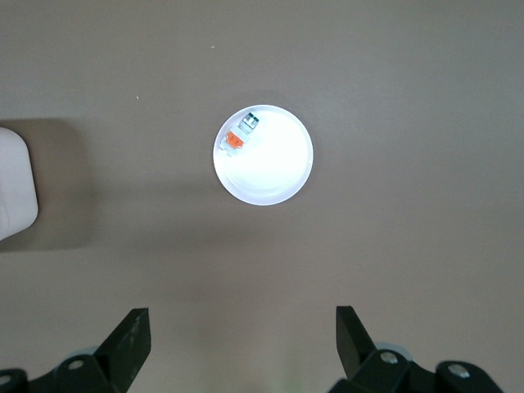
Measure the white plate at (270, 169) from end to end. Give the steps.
Real span ~ 18.4 cm
Edge pixels: (262, 105), (262, 205)
Span in the image = 205 - 105 = 100 px
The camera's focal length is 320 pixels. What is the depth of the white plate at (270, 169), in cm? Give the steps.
Depth = focal length * real span / span in the image = 320 * 18.4 / 100 = 58.9 cm
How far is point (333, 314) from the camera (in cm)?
65.5
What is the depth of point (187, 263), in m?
0.64
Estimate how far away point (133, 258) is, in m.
0.64
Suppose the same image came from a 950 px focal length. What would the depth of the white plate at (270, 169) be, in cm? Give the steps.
Depth = focal length * real span / span in the image = 950 * 18.4 / 100 = 174.8 cm
